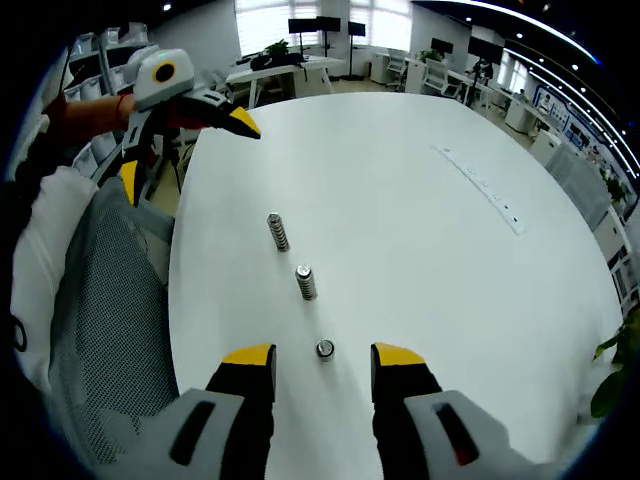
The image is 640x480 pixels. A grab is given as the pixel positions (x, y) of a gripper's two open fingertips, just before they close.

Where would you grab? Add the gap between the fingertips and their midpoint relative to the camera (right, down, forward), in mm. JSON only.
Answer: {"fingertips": [[289, 289], [325, 279]], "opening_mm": 38, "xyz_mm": [-17, 38, 213]}

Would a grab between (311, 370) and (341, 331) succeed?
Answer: Yes

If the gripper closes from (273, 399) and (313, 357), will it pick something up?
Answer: No

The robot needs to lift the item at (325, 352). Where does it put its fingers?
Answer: [[308, 356], [344, 345]]

